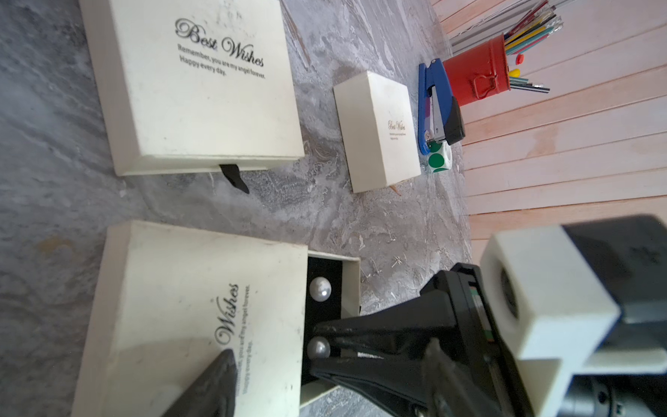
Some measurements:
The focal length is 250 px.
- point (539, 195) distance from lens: 62.2 cm
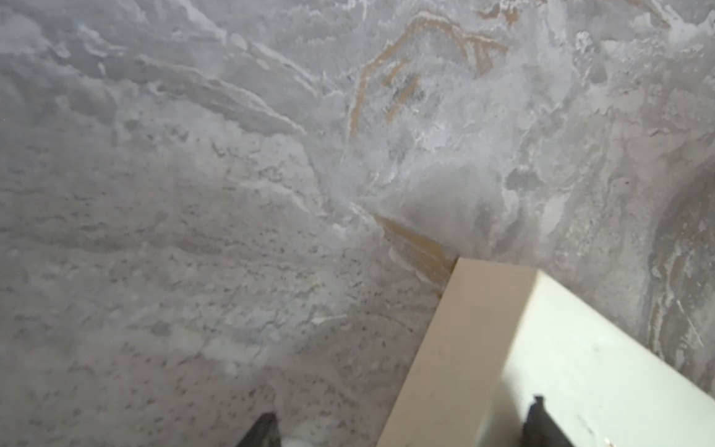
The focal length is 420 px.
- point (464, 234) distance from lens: 13.1 cm
